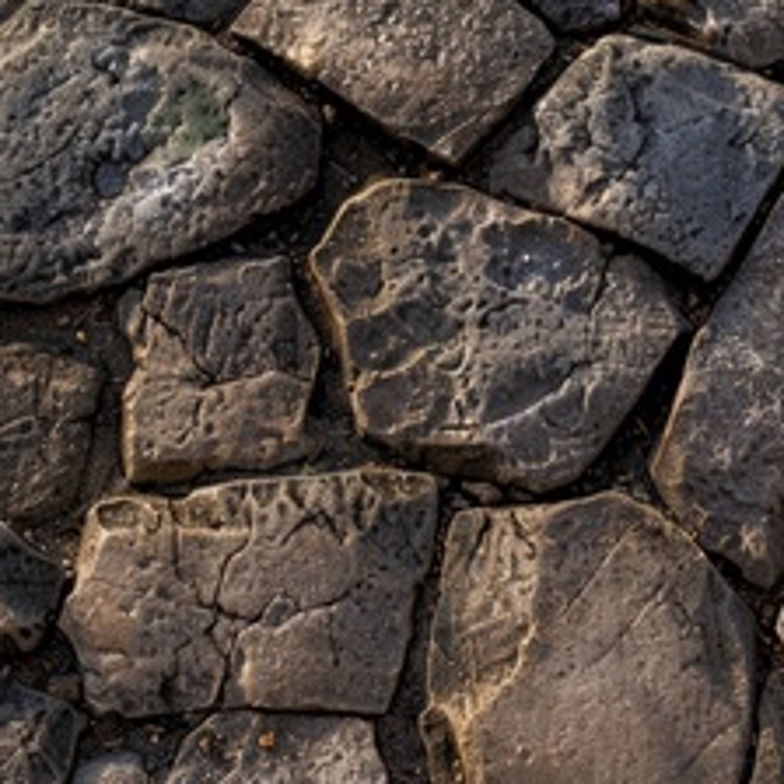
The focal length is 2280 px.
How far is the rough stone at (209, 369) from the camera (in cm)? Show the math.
Edges: (220, 262), (220, 472)
Actual span ≈ 27.1 cm
Span in pixels = 472 − 262 = 210 px
Distance = focal length × actual span ÷ span in pixels = 2280 × 27.1 ÷ 210 = 294.2 cm
